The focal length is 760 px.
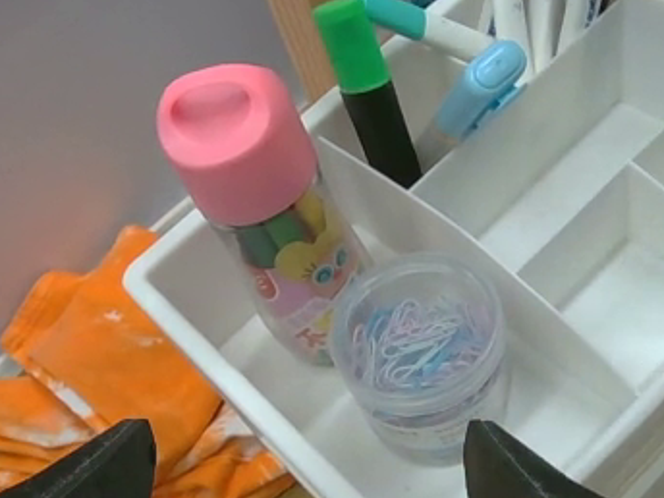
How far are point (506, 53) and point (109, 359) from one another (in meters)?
0.369

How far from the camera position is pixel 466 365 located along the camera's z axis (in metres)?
0.245

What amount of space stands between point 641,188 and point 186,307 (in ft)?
0.600

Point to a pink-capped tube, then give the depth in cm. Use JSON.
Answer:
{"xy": [248, 182], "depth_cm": 22.9}

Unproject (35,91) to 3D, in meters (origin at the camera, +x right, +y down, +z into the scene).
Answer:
(-0.224, -0.117, 0.589)

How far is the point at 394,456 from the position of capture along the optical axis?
280mm

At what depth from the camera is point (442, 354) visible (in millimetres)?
252

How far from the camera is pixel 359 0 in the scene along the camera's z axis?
0.290 meters

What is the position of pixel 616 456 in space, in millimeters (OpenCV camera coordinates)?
(96, 69, 245)

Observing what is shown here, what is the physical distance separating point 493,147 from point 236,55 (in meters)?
0.428

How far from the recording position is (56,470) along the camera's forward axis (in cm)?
11.2

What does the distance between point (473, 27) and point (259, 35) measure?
0.383 m

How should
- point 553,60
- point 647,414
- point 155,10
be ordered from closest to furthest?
point 647,414 < point 553,60 < point 155,10

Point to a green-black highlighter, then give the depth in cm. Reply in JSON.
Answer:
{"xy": [363, 85], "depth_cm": 29.5}

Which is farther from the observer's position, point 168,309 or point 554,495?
point 168,309

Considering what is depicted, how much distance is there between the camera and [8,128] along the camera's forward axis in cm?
58.8

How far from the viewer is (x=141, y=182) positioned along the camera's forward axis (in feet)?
2.245

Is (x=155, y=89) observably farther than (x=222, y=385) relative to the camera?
Yes

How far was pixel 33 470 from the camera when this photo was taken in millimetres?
503

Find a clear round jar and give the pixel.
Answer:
(425, 340)
